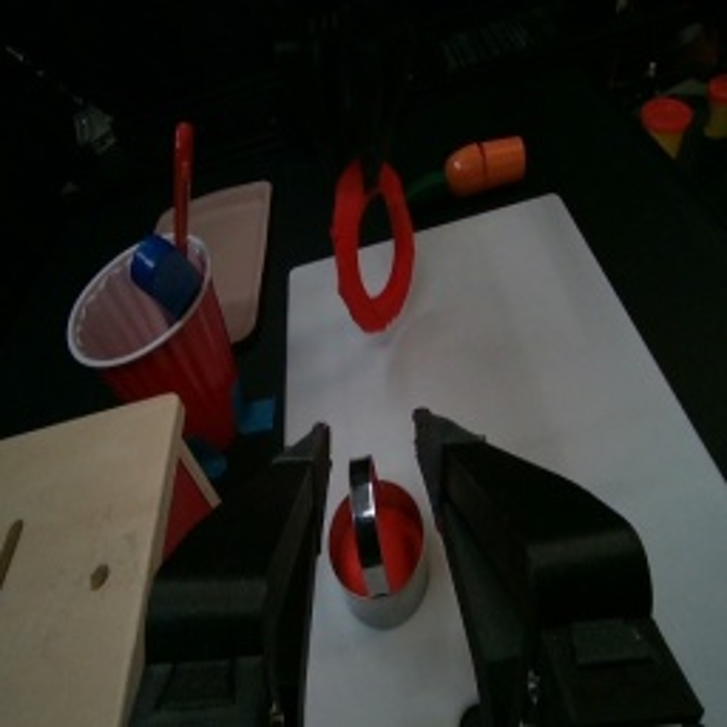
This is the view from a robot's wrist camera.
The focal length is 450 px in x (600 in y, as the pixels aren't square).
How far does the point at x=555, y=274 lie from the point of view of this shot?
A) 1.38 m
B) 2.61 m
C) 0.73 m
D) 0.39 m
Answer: D) 0.39 m
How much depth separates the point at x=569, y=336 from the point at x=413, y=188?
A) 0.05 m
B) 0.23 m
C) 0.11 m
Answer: C) 0.11 m
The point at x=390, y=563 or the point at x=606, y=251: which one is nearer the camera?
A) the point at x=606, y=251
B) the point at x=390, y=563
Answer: B) the point at x=390, y=563
